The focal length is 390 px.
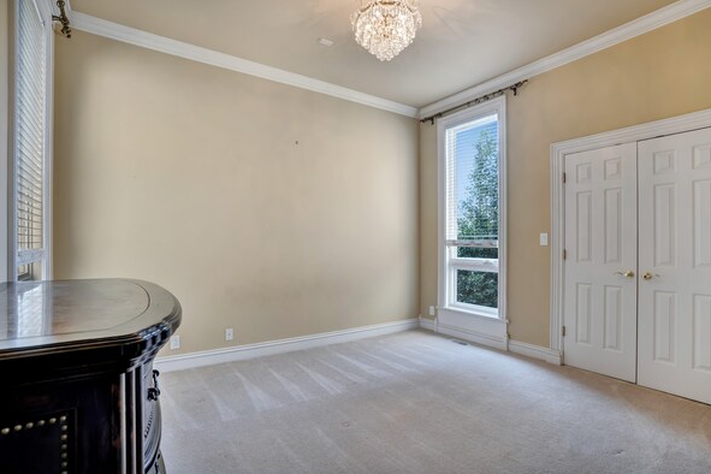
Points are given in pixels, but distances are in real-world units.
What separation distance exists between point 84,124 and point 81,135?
9cm

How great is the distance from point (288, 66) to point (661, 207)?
3.62 meters

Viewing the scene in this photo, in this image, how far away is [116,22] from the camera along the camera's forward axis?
3229 millimetres

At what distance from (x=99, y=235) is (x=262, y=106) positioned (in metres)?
1.94

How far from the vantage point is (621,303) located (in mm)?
3278

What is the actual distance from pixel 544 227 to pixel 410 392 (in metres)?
2.11

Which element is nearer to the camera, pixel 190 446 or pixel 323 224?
pixel 190 446

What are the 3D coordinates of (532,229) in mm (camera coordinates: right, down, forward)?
(1828, -82, 3934)

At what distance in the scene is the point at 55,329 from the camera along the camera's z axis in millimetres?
762

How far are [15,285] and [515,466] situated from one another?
2512 millimetres

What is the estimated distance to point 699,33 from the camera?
2807mm

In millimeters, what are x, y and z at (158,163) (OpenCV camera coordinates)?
(-1759, -662, 3503)

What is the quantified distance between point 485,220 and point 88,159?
394 cm

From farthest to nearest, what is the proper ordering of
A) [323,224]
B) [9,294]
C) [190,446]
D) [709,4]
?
[323,224], [709,4], [190,446], [9,294]

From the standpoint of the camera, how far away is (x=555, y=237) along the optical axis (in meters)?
3.73

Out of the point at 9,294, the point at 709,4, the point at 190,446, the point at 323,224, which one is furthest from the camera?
the point at 323,224

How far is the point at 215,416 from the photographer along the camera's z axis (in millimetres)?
2697

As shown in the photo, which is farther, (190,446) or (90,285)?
(190,446)

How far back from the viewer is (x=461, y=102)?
466cm

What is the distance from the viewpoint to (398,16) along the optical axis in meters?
2.61

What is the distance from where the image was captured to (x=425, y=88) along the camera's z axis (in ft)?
14.8

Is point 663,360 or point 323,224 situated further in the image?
point 323,224

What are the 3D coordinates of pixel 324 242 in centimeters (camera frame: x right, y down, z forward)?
(-36, 6, 447)
